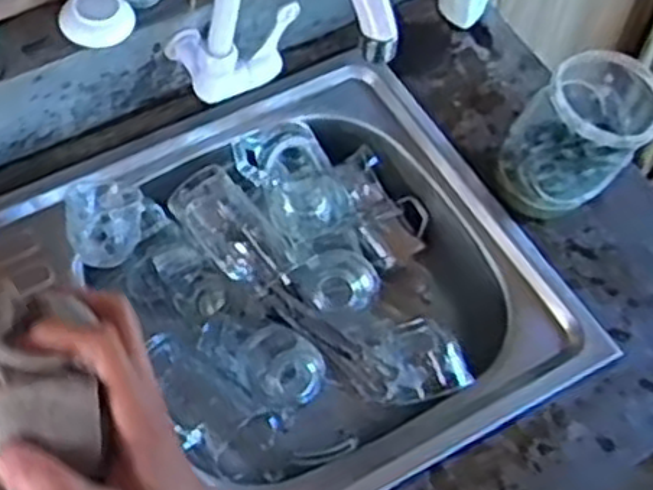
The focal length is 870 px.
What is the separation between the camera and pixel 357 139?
0.961 meters

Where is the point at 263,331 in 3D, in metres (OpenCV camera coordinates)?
(-0.061, 0.080, 0.818)

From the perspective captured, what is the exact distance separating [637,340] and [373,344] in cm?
24.9

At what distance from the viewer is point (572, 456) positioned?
33.54 inches

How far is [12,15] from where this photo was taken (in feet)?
2.495

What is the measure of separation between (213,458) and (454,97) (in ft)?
1.588

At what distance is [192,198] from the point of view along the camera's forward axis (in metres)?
0.846

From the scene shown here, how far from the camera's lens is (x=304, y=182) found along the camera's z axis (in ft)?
3.007

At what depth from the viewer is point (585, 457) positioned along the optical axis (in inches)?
33.70

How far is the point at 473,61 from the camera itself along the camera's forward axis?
1.037m

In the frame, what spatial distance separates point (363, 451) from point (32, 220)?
37.9 centimetres

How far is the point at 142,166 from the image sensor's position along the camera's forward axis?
2.814 ft

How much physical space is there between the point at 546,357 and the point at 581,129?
21.4 centimetres

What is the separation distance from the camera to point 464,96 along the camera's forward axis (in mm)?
1005

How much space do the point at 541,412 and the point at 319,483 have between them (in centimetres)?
20.5

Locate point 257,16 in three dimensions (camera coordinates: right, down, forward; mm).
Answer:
(-71, -232, 885)

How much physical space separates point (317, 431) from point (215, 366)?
124mm

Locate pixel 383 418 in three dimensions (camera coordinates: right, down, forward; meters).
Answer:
(0.047, 0.164, 0.878)
